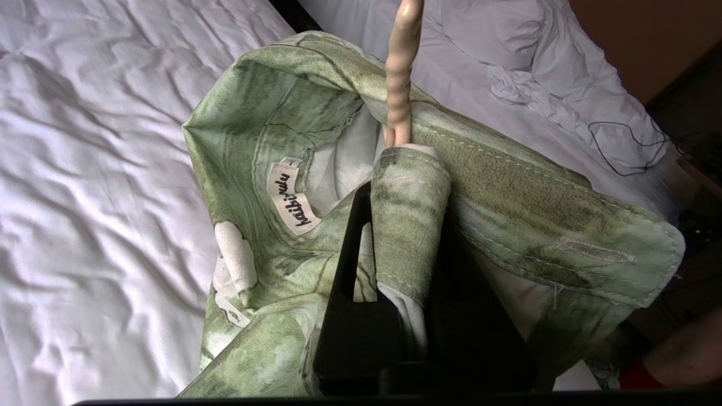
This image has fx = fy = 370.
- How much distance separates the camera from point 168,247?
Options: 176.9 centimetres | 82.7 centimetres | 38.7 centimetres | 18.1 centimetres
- 38.7 centimetres
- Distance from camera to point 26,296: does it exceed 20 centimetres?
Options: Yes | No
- Yes
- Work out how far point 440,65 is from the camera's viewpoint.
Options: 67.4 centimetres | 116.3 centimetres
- 116.3 centimetres
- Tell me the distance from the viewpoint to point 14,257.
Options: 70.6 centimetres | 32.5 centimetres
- 32.5 centimetres
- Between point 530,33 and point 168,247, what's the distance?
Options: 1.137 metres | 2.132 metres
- 1.137 metres
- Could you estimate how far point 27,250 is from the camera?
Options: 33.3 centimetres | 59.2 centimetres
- 33.3 centimetres
